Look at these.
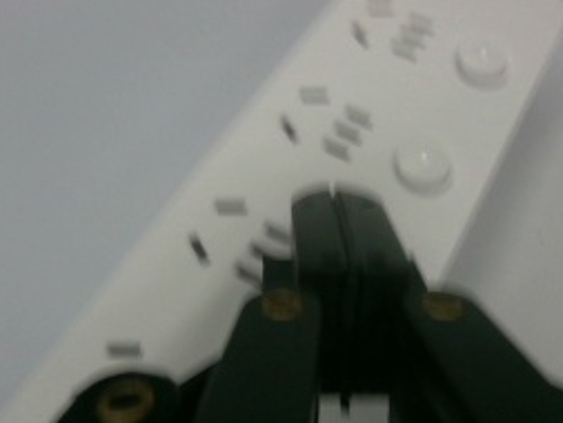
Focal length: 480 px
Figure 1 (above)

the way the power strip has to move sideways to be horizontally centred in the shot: left.
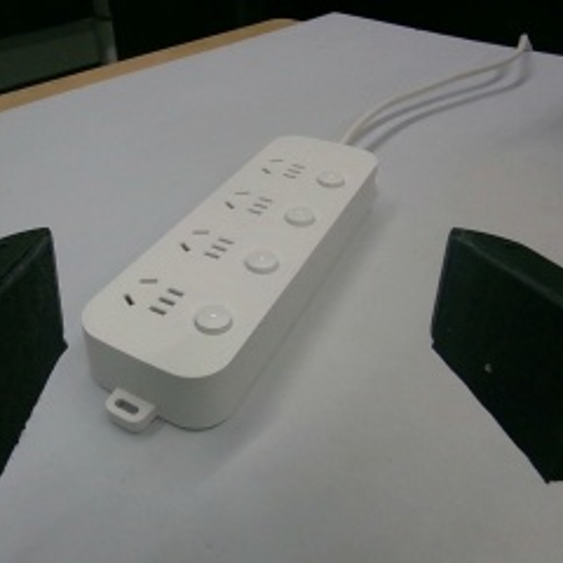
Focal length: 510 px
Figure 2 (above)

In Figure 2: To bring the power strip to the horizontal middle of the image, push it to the right.
